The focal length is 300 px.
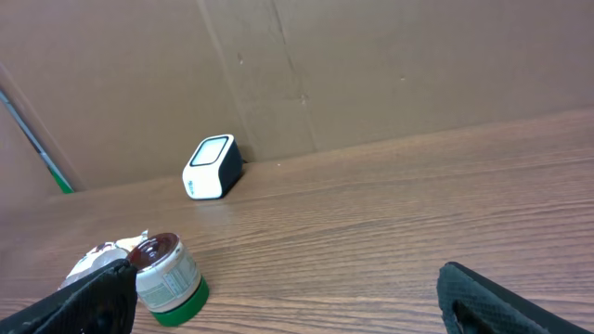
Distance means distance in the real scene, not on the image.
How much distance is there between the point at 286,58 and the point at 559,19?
0.433 m

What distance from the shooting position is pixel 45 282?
1.617 feet

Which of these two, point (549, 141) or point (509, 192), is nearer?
point (509, 192)

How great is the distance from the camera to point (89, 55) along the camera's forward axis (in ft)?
2.280

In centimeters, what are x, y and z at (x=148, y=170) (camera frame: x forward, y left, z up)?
(83.0, 40.5, -1.2)

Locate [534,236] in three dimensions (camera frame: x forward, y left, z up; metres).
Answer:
(0.302, -0.243, -0.071)

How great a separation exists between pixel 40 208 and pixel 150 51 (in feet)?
2.017

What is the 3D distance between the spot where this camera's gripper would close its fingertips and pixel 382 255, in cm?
27.1

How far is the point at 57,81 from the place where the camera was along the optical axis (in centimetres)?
76.3

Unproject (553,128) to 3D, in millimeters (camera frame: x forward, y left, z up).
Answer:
(467, -407, 59)

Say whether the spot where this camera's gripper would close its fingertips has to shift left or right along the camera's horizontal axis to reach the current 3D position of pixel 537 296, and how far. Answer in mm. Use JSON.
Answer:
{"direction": "right", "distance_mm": 203}

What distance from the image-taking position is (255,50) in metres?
0.585

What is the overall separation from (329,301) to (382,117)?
15.34 inches

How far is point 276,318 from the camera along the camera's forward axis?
0.997ft

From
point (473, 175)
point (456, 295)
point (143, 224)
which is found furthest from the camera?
point (143, 224)

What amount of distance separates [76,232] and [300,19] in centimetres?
63.6

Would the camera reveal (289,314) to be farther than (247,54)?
No

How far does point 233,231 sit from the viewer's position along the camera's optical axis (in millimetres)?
471

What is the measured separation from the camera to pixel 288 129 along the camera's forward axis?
0.651m

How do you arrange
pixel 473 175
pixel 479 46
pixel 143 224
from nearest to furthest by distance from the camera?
pixel 473 175
pixel 479 46
pixel 143 224

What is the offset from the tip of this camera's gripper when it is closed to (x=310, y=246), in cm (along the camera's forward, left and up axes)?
(29.3, -2.1, -6.9)

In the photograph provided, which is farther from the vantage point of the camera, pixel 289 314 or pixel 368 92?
pixel 368 92

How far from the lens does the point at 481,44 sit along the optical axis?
19.20 inches

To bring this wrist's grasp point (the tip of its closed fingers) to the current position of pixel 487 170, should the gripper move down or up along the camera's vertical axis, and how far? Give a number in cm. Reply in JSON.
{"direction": "up", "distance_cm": 2.9}

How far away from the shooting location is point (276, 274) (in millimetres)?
360

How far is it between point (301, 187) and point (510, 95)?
39.5 centimetres

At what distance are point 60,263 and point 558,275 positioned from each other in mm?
713
